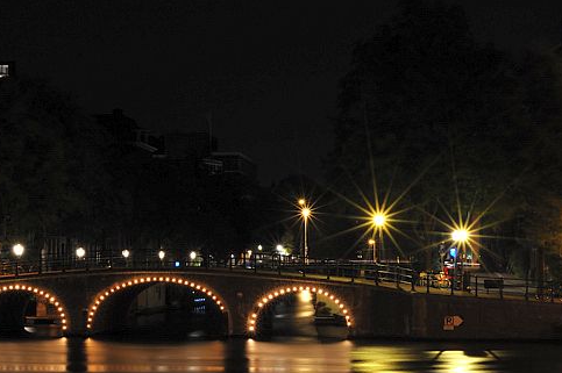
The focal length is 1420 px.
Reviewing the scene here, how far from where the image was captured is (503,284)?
74.7 m

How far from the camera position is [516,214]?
79.7 metres

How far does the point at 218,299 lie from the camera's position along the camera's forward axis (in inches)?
3097

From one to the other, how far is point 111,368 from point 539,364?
17008 millimetres

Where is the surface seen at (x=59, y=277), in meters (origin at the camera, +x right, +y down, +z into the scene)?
(-12.39, 5.08, 79.36)

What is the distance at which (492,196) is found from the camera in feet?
250

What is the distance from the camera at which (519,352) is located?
208ft

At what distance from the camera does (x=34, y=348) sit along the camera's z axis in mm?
67546

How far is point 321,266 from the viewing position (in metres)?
78.2

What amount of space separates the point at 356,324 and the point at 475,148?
1128 centimetres

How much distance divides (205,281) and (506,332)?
17379 millimetres

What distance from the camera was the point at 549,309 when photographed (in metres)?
70.9

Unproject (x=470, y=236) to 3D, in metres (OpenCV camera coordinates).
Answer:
(10.35, 2.74, 78.24)

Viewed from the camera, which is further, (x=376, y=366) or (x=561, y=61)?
(x=561, y=61)

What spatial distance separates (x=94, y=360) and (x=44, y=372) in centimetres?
684

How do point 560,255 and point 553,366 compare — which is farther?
point 560,255

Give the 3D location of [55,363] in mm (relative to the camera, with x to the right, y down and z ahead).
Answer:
(-9277, 7263, 58025)

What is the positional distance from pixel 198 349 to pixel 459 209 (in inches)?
684

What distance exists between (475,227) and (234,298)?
13.7m

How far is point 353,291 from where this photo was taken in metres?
74.7
